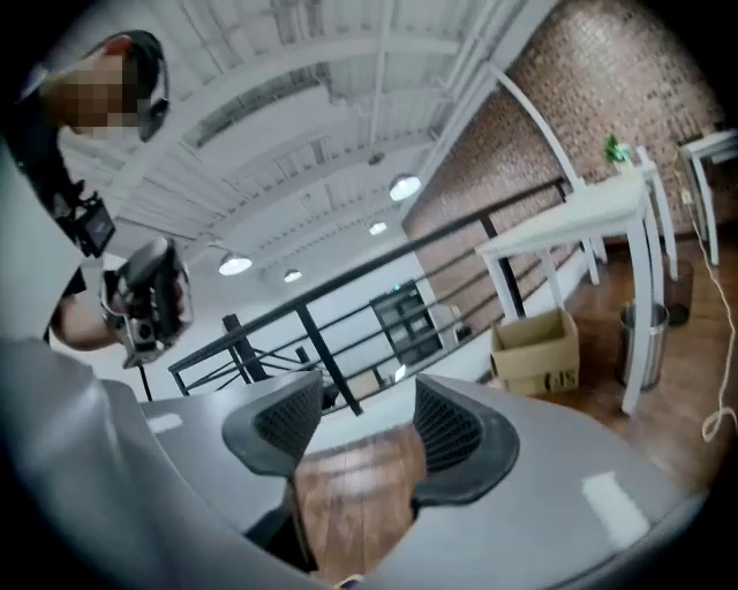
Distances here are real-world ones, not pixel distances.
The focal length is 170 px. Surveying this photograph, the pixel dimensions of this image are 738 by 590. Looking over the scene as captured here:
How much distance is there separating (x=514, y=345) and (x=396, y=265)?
3.817 metres

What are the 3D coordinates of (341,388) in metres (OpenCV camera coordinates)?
(-0.182, 0.617, 1.019)

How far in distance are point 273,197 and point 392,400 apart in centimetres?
295.5

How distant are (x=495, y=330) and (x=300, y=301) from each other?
1138 millimetres

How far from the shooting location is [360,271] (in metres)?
1.002

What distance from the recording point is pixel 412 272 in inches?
178.11

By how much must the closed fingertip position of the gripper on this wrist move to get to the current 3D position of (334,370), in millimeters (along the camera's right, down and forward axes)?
(-214, 437, 915)

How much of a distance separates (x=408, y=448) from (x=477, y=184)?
10.887ft

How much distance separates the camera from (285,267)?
171.47 inches

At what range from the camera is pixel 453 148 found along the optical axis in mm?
2259

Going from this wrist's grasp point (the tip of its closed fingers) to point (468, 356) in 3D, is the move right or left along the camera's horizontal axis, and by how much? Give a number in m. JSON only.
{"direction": "right", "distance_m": 0.677}

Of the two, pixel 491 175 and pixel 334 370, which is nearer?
pixel 334 370

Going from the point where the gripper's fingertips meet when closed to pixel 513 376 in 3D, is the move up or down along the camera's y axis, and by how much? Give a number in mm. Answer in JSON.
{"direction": "down", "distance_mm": 332}

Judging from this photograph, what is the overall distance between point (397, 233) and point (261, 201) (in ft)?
11.015

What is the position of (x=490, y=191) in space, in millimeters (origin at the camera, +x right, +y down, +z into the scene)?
(1810, -1512, 2120)

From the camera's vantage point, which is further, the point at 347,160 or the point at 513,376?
the point at 347,160

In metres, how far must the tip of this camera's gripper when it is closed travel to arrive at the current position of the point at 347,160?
3.069

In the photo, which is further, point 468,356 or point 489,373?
point 468,356

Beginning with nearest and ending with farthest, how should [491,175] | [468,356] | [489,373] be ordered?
[489,373], [468,356], [491,175]

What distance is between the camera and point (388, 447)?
773mm

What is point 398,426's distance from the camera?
2.927 ft

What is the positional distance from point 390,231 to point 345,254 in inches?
53.76

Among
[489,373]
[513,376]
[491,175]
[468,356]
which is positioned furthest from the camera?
[491,175]

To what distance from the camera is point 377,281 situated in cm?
449.4

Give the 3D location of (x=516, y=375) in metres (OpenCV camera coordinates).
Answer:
(0.656, 0.376, 0.610)

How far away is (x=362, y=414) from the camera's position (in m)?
1.002

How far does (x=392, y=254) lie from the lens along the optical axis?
3.345 ft
